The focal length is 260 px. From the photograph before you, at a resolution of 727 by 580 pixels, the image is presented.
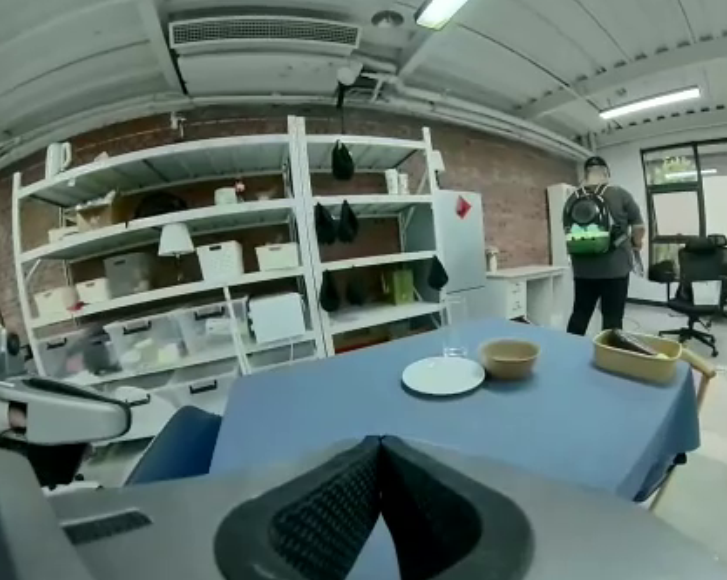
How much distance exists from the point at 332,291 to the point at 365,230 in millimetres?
968

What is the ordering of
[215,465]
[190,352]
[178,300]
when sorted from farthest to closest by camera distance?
[178,300] > [190,352] > [215,465]

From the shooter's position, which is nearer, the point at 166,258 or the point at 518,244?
the point at 166,258

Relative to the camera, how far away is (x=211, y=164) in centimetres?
167.7

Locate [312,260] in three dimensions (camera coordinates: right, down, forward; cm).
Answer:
(-32.0, -18.8, 165.4)

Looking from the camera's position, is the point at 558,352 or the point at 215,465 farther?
the point at 558,352

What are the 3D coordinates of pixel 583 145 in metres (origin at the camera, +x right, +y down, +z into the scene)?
(3.691, -2.578, 3.386)

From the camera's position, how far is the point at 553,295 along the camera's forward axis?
106.68 inches

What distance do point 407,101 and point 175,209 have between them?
7.160 feet

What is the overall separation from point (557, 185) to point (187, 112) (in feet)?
14.882

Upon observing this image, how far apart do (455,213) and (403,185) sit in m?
0.503

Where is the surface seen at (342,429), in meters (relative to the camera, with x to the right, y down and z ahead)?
(-0.033, 0.204, 0.354)

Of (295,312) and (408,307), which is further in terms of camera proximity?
(408,307)

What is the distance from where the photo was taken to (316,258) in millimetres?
1663

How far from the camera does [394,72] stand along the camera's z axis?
6.603ft

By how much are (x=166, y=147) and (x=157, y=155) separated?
0.073 meters

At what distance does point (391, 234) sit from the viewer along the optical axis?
8.253 ft

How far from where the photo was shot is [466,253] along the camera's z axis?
2.113m

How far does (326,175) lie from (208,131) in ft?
3.581

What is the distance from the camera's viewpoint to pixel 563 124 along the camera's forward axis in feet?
10.138

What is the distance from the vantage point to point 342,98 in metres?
1.831

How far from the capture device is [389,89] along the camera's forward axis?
2135 millimetres

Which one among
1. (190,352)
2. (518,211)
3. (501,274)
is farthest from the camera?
(518,211)
